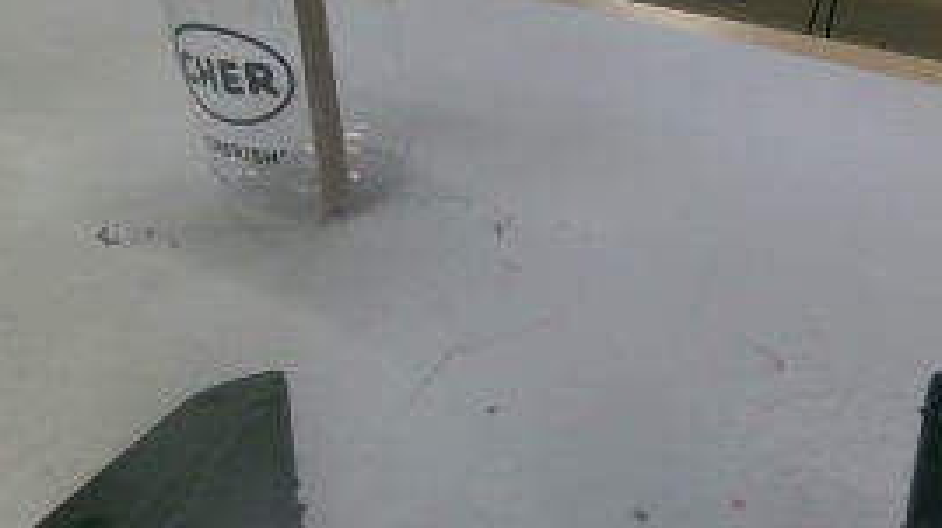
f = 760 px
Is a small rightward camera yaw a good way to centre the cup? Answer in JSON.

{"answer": "no"}

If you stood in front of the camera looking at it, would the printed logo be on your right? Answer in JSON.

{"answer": "yes"}

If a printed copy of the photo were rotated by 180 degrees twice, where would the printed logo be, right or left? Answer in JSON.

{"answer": "left"}

